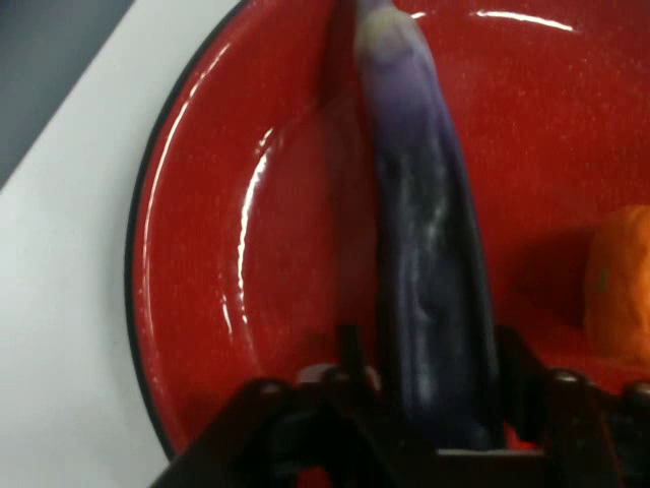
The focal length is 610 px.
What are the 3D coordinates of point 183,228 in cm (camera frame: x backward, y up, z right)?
(-20.8, 0.5, -4.8)

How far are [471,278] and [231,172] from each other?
0.09m

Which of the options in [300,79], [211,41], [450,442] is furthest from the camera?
[300,79]

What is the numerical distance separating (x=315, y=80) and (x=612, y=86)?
0.11 m

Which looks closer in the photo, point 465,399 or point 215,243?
point 465,399

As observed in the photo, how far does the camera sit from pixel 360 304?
0.726ft

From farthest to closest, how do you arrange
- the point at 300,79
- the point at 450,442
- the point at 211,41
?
1. the point at 300,79
2. the point at 211,41
3. the point at 450,442

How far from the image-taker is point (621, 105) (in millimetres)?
230

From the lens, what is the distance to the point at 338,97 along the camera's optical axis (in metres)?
0.23

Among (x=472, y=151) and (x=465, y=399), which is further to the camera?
(x=472, y=151)

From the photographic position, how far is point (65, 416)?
8.69 inches

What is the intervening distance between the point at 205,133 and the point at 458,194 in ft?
0.29

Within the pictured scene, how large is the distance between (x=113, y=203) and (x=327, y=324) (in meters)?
0.09

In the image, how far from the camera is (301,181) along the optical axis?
22.9 centimetres

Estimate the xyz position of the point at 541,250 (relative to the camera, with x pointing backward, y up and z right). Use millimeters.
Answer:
(-223, -3, 78)

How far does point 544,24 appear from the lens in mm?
233

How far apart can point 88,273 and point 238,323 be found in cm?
6.0

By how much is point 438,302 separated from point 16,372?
15.3 cm

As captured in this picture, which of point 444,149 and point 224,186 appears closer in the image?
point 444,149

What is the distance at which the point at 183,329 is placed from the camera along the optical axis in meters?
0.20

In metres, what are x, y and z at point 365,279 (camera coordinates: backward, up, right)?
(-0.223, -0.013, 0.014)

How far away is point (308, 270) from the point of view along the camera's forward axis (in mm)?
224

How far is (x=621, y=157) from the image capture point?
0.748 feet
